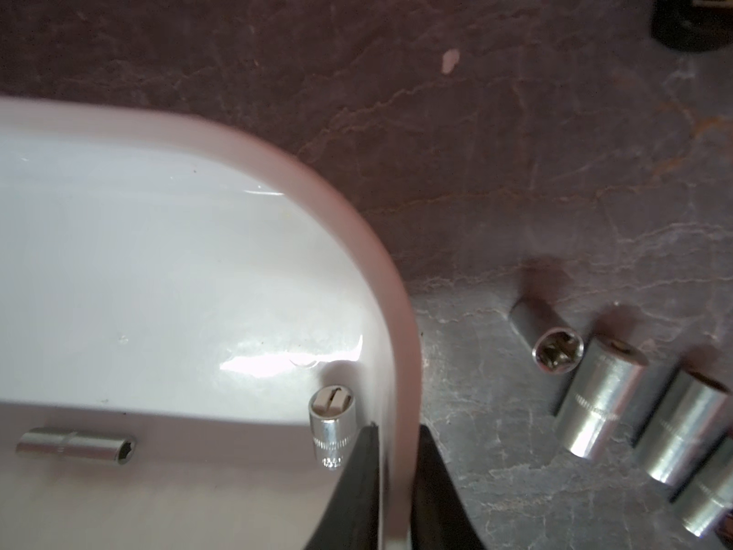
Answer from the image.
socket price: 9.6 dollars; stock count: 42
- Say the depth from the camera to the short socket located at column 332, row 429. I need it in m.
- 0.127 m
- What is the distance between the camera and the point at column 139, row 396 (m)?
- 0.148 m
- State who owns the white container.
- I can't tell from the photo who owns the white container.
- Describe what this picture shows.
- A white container with rounded corners holds two metal sockets, with more metal sockets lying beside it on a dark, veined surface and dark gripper tips at the bottom edge.
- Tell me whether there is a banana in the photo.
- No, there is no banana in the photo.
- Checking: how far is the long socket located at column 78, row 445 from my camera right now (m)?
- 0.152 m
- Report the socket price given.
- The socket price given is 9.6 dollars.
